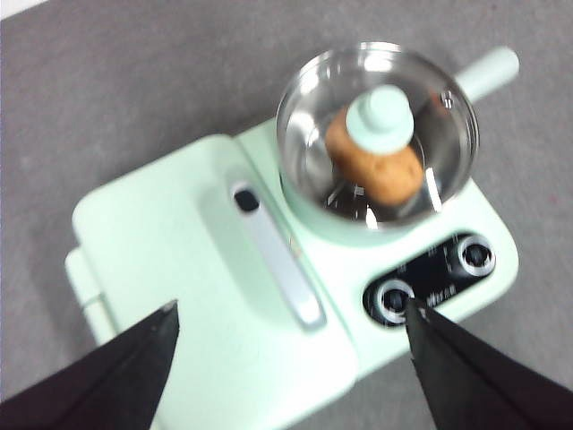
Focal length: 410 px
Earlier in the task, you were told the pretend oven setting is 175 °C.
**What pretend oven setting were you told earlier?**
175 °C

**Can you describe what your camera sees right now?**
A mint green toy that looks like a play stove lies at an angle on a dark grey surface. A shiny metal pan sits on it, holding a brown rounded item and a pale green knob-like piece. Two dark gripper fingers reach in from the bottom edge of the view.

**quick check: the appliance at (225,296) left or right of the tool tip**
left

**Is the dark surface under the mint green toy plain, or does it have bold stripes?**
It is plain, without any bold stripes.

